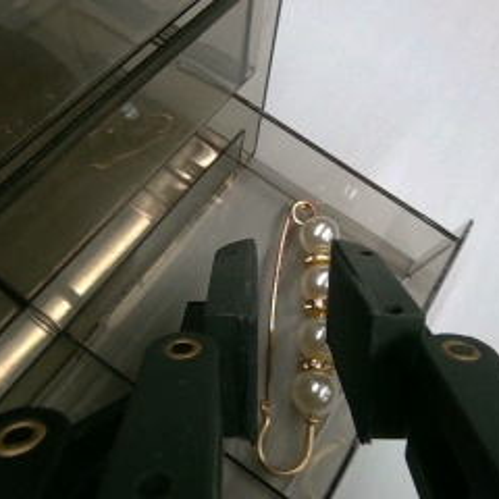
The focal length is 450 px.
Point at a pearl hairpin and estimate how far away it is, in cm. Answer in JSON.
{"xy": [312, 389], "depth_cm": 11.5}
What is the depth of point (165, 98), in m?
0.087
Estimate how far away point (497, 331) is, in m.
0.138
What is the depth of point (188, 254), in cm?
13.6
